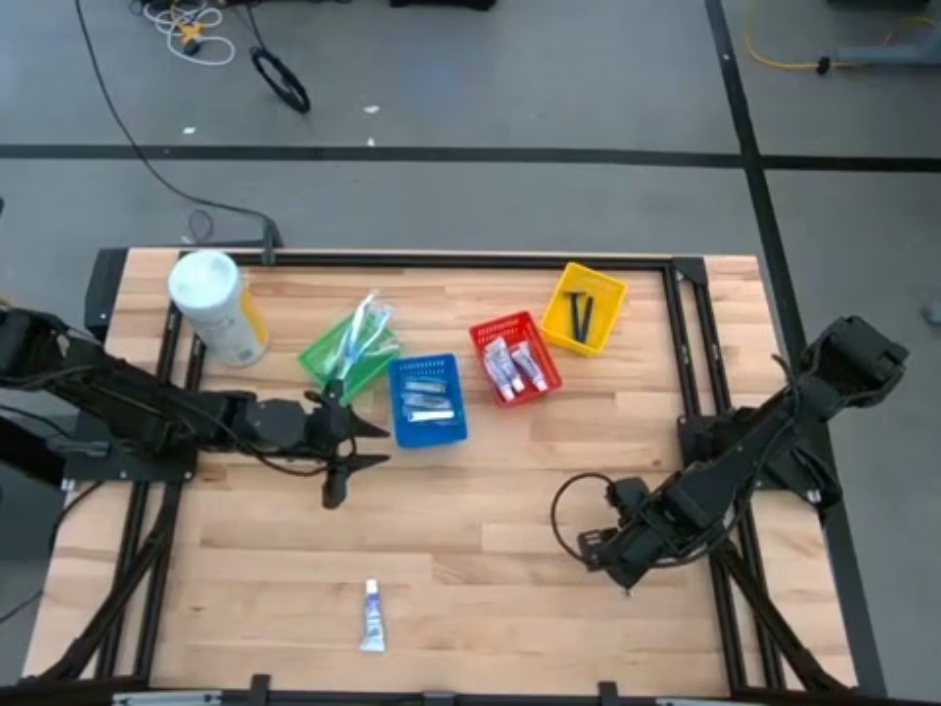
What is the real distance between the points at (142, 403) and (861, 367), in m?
0.816
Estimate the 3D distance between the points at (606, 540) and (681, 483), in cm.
18.8
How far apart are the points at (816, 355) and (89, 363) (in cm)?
80.3
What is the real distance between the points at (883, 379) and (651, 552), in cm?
32.0
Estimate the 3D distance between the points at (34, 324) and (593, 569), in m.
0.772
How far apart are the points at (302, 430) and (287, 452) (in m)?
0.035
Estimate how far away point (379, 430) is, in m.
0.924
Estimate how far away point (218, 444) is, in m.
0.801
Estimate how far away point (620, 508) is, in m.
0.890
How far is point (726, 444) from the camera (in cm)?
90.8
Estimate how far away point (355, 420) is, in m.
0.900
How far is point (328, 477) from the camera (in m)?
0.846
